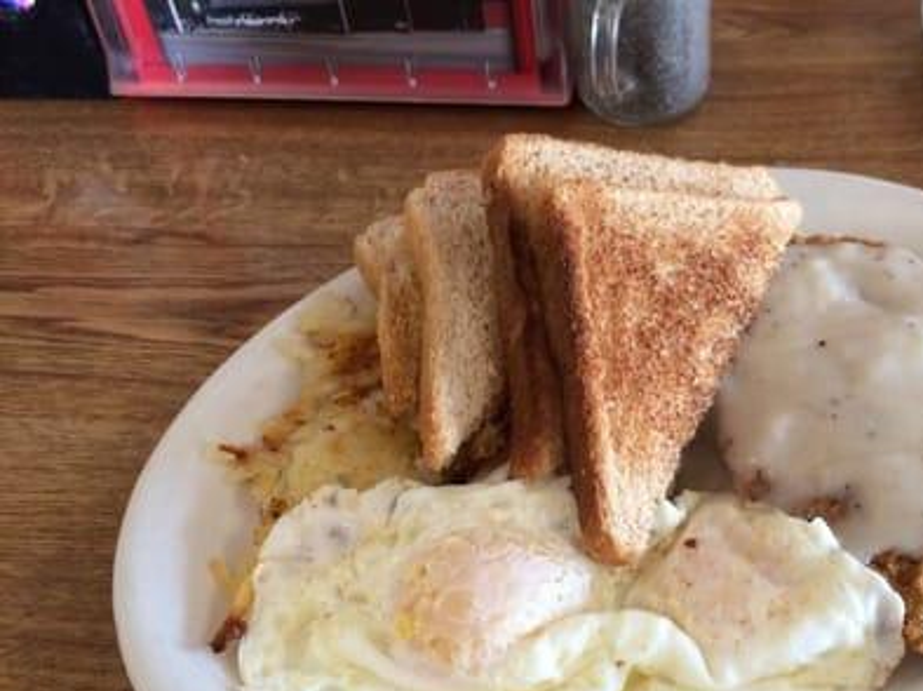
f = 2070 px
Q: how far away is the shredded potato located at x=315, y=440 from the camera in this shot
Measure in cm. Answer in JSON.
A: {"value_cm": 61.5}
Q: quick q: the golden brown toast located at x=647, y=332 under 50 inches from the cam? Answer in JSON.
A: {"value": true}
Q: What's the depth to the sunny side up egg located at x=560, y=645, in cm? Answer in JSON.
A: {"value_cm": 53.7}
